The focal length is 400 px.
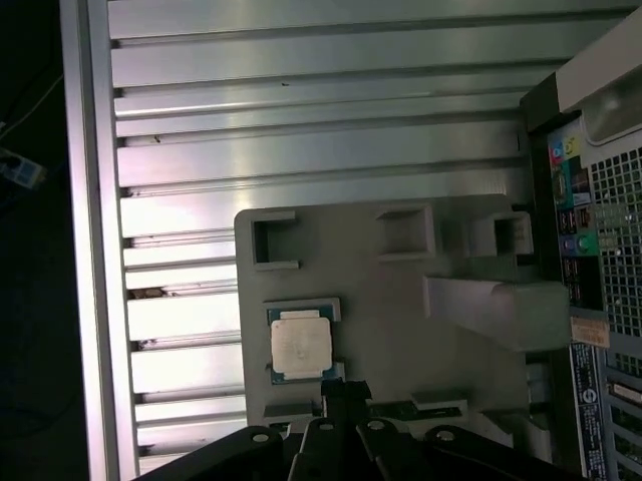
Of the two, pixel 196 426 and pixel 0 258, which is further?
pixel 0 258

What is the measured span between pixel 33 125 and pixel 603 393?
139.1 cm

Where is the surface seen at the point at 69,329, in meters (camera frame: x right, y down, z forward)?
(-0.697, 0.233, 1.089)

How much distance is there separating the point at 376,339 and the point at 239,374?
0.357 ft

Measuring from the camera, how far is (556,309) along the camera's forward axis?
0.168 meters

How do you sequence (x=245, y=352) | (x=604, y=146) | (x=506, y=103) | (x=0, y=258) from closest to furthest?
(x=604, y=146), (x=245, y=352), (x=506, y=103), (x=0, y=258)

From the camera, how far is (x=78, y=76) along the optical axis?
30.8cm

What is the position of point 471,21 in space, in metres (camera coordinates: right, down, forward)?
(0.125, -0.185, 0.324)

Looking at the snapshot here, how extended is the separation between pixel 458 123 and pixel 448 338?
6.75 inches

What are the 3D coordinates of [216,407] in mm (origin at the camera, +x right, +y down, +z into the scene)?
(-80, 125, 303)

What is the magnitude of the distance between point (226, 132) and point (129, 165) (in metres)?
0.079

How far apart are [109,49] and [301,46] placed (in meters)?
0.152

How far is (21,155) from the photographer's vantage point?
110.7cm

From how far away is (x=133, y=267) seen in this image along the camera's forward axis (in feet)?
1.004

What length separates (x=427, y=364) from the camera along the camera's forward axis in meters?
0.304

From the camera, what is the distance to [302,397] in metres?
0.298

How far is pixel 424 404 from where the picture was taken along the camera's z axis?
281mm

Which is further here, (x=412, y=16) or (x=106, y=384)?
(x=412, y=16)

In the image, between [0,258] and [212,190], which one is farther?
[0,258]

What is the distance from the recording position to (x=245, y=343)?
0.979 feet

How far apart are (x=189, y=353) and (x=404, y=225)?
19.3 centimetres

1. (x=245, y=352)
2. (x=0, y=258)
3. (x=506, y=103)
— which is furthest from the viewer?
(x=0, y=258)

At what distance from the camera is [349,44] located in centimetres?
31.9
